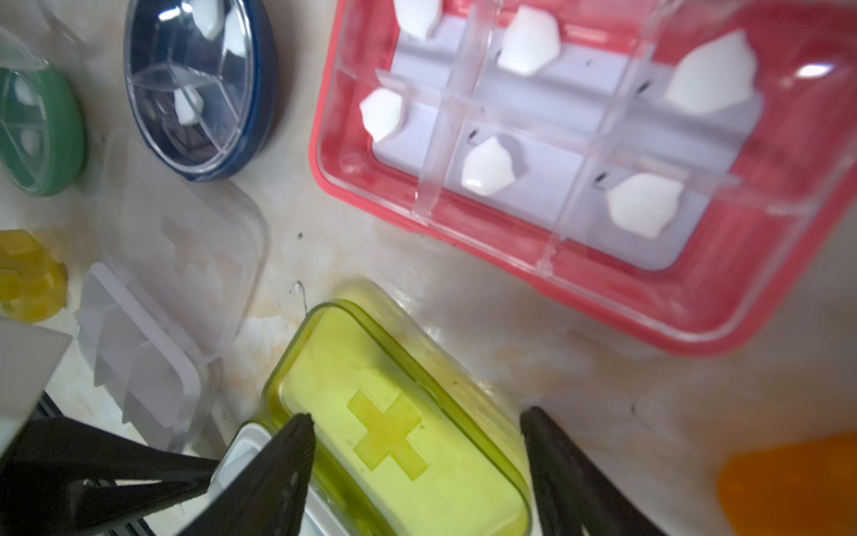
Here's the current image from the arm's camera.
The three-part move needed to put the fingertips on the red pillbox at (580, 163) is 41 millimeters right, 74 millimeters up and 18 millimeters forward.
